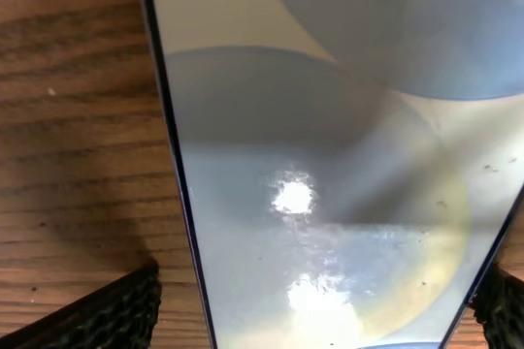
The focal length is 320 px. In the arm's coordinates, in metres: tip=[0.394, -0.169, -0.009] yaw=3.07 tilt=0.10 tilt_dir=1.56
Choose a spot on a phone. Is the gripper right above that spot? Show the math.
Phone: pixel (366, 112)
Where the gripper would land: (304, 283)
Gap right in the picture ≈ 0.013 m
Gap up in the picture ≈ 0.055 m
Picture right, in the arm's axes = (cos(yaw), sin(yaw)) = (cos(3.07), sin(3.07)) = (-0.997, 0.072)
Picture up, in the arm's axes = (-sin(yaw), cos(yaw)) = (-0.072, -0.997)
Move = gap right × picture right + gap up × picture up = 0.013 × (-0.997, 0.072) + 0.055 × (-0.072, -0.997) = (-0.017, -0.054) m
Goal = tip + move = (0.394, -0.169) + (-0.017, -0.054) = (0.377, -0.223) m
Distance to move = √((-0.017)² + (-0.054)²) = 0.057 m
Lined up (within 0.02 m)? 0.057 ≥ 0.02, so no
